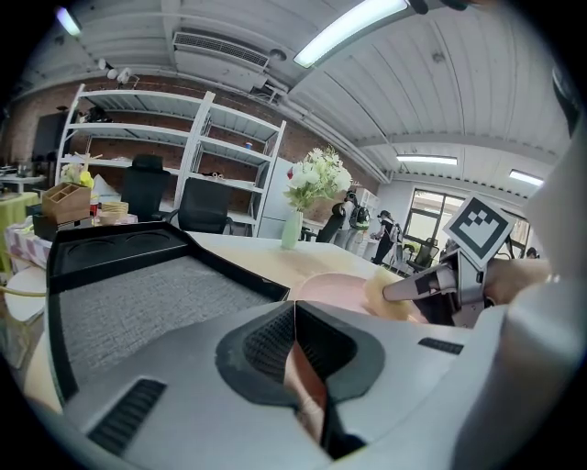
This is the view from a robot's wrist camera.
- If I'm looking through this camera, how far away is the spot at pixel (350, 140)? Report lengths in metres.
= 2.84
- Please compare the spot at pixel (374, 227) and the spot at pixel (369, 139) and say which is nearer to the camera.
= spot at pixel (369, 139)
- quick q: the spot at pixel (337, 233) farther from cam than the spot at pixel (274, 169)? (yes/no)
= yes
